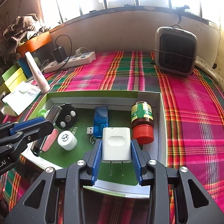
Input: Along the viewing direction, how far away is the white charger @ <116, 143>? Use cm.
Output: 11.4 centimetres, roughly.
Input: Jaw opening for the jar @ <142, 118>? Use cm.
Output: It measures about 3.0 centimetres.
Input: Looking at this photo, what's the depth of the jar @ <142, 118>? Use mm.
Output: Maybe 135 millimetres.
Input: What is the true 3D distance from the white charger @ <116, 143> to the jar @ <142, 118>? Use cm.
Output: About 4.8 centimetres, straight-line.
